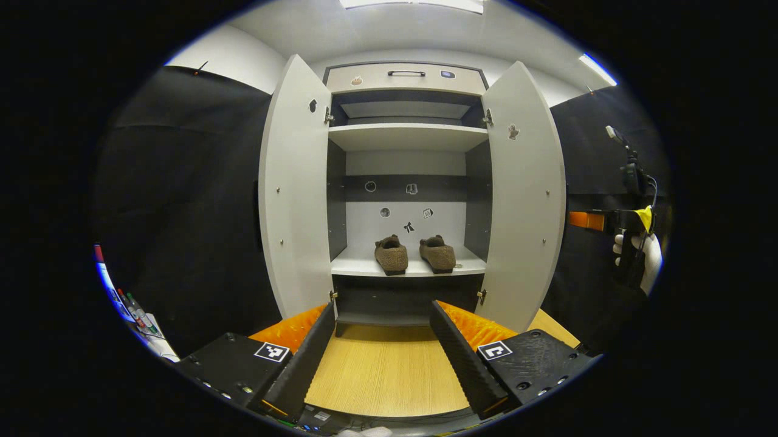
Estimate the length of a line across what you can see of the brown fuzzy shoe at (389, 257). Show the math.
Actual size ≈ 8.3 cm
Opposite edges: (378, 262), (406, 250)
Apparent size = sqrt((406 - 378)^2 + (262 - 250)^2) = 30 px
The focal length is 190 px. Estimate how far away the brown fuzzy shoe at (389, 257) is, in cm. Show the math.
Distance from the camera = focal length * actual size / apparent size = 190 * 8.3 / 30 = 52.6 cm
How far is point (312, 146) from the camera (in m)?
0.390
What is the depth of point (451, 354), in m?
0.089
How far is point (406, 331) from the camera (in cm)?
58.6
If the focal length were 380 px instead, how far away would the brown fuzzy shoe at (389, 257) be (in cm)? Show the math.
Distance from the camera = focal length * actual size / apparent size = 380 * 8.3 / 30 = 105.1 cm
